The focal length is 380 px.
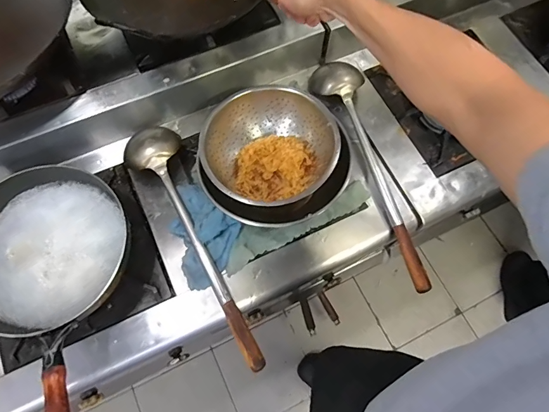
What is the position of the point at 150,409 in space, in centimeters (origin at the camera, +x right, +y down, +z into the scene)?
(-43.2, 70.9, 132.4)

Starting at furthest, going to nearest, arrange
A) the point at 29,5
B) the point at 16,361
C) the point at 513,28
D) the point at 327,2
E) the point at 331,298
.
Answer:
the point at 331,298 → the point at 513,28 → the point at 29,5 → the point at 16,361 → the point at 327,2

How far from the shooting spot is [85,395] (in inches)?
29.18

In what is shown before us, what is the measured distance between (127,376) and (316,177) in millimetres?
559

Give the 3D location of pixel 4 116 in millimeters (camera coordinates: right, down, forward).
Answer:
(-494, -163, 694)

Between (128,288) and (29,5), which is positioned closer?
(128,288)

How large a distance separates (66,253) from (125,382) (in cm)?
32.1

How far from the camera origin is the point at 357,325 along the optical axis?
142.4cm

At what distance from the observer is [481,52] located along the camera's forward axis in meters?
0.365

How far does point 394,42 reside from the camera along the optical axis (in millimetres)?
431

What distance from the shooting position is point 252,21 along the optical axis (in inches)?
29.30

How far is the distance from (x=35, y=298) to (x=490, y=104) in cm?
70.8

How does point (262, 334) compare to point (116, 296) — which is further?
point (262, 334)

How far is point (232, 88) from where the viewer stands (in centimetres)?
84.7

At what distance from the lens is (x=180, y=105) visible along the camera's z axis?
0.828 meters

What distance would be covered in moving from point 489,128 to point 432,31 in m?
0.123

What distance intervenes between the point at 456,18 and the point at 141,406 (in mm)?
1525

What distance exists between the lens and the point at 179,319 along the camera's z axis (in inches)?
49.72

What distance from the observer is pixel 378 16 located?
435mm

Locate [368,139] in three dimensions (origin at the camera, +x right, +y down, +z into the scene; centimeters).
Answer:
(19.8, -13.9, 79.9)

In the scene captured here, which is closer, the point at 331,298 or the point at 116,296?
the point at 116,296

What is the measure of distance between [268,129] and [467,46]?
0.450 m

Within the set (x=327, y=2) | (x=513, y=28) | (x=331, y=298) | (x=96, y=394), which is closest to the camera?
(x=327, y=2)
